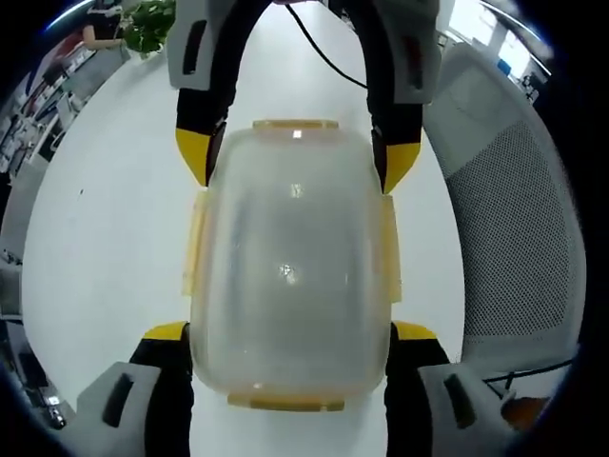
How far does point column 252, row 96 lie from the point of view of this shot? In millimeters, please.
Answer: 245 millimeters
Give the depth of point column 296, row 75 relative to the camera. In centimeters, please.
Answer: 26.4 centimeters
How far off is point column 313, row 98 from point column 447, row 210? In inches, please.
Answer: 9.1 inches
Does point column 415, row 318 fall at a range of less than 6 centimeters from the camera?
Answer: no
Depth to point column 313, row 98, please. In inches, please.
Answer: 9.5 inches
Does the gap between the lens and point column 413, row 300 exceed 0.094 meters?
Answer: yes
